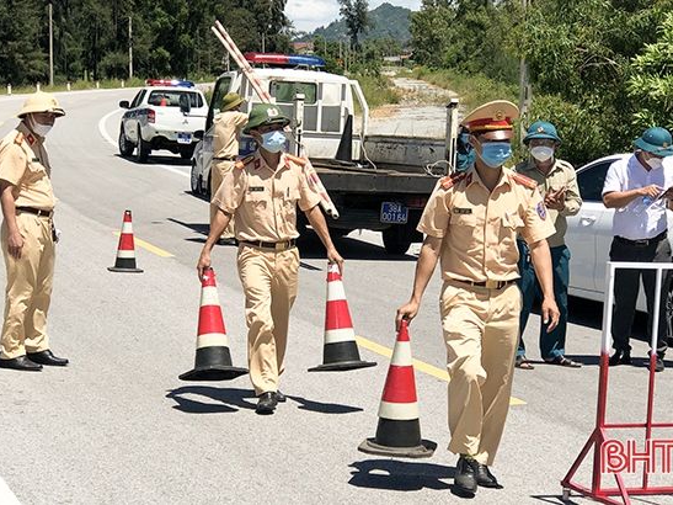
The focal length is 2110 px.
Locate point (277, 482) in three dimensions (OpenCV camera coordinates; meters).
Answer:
(-0.30, 1.15, 10.56)

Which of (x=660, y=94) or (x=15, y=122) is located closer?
(x=660, y=94)

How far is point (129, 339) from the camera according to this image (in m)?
16.9

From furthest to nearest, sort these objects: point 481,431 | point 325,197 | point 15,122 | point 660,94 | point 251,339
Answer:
point 15,122 > point 660,94 > point 325,197 > point 251,339 > point 481,431

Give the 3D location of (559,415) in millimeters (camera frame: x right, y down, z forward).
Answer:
(1422, 1041, 13475)

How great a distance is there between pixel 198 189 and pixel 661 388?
21.2 m

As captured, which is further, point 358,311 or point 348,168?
point 348,168

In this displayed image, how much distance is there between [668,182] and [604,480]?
563 cm

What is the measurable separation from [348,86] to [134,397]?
18003 mm

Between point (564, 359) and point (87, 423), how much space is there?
5.17 metres

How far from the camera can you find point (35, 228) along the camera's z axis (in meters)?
14.8

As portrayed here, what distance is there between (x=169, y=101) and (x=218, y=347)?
3772 cm

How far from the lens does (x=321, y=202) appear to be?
14.0 meters

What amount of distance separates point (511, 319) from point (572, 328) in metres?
8.87

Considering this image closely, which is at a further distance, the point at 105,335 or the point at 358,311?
the point at 358,311

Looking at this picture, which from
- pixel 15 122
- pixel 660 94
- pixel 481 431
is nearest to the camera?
pixel 481 431

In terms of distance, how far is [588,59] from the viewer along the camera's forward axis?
32.5 metres

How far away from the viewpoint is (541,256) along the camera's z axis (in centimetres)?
1084

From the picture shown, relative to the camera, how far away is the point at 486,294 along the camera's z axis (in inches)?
418

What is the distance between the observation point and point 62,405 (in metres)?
13.1

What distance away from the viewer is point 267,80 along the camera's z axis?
30314 mm

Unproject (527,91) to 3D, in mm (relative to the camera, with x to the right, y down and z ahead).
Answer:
(3340, -2812, 36961)

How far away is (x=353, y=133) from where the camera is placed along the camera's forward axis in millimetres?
31422
